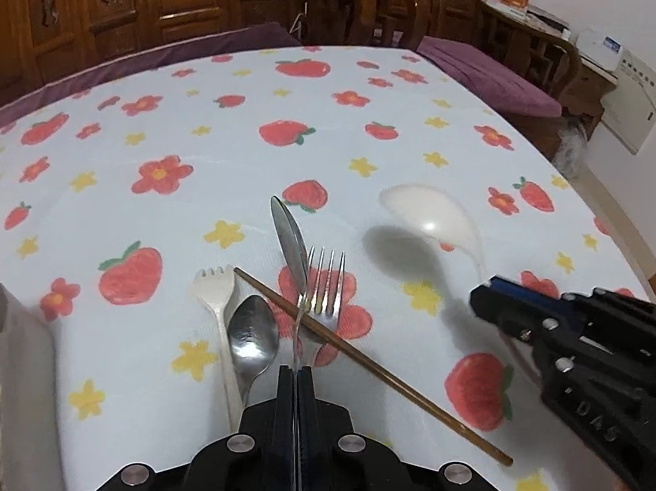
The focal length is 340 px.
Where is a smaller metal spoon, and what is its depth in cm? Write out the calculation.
Location: (252, 335)
Endpoints: (229, 352), (279, 343)
Size in pixels = sqrt((279 - 229)^2 + (352 - 343)^2) = 51 px
Actual size: about 2.7 cm
Depth = focal length * actual size / size in pixels = 340 * 2.7 / 51 = 18.0 cm
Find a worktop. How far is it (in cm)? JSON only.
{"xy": [406, 137], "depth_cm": 31.3}
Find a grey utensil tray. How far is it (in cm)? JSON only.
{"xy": [19, 335], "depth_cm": 14.1}
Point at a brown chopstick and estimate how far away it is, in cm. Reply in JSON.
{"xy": [373, 367], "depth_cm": 18.4}
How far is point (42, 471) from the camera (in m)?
0.122
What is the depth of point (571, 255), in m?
0.241
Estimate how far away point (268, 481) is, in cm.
7.1
